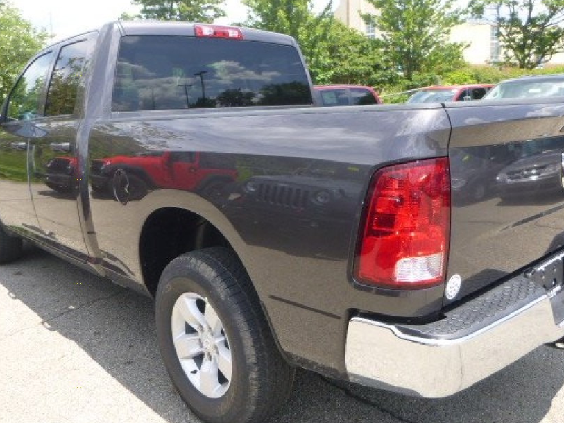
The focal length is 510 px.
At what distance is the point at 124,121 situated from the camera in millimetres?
2665

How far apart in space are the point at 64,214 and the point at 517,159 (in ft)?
8.47

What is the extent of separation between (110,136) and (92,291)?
6.47 feet

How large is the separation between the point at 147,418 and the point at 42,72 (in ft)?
8.52

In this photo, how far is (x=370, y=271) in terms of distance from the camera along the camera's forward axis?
5.29ft

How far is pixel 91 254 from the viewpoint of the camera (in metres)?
3.07

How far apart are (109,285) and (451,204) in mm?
3429

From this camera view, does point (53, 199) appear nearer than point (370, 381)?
No

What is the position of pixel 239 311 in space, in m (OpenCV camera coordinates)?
(-0.17, 0.40, 2.04)

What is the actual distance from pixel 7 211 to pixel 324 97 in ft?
24.5

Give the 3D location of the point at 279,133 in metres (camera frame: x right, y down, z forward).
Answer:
(-0.01, -0.29, 1.88)

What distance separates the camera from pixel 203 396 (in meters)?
2.33

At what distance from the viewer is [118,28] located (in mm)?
2944

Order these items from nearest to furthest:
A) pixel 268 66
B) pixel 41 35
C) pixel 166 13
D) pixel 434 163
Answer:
pixel 434 163 < pixel 268 66 < pixel 41 35 < pixel 166 13

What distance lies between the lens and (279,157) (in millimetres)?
1826

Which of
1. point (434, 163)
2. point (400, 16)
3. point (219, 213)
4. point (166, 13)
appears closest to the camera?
point (434, 163)

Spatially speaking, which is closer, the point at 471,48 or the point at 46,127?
the point at 46,127

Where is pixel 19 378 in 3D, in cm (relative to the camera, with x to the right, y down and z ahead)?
(-148, 94, 291)

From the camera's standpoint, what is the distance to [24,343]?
10.9 feet

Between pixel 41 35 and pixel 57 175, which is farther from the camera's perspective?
pixel 41 35

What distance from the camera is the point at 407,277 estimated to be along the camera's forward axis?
1.59 m

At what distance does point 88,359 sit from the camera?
122 inches

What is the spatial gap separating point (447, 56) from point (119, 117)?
24.7 metres
